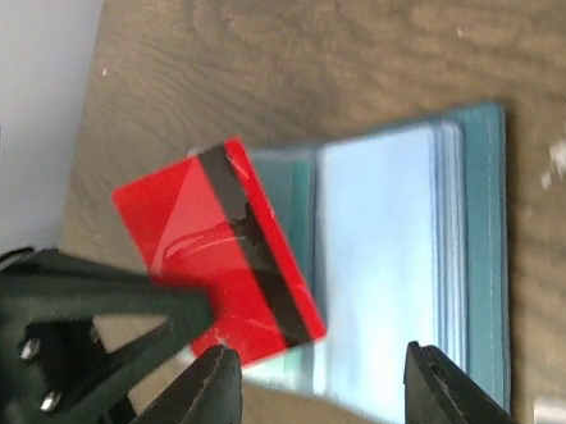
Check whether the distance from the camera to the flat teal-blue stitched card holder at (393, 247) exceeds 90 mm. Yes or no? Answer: yes
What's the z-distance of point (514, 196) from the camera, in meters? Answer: ~0.143 m
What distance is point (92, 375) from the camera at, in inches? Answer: ~8.0 in
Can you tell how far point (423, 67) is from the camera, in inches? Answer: ~6.8 in
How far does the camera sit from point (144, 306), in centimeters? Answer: ~18.8 cm
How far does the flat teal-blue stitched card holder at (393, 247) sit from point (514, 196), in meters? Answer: ~0.041 m
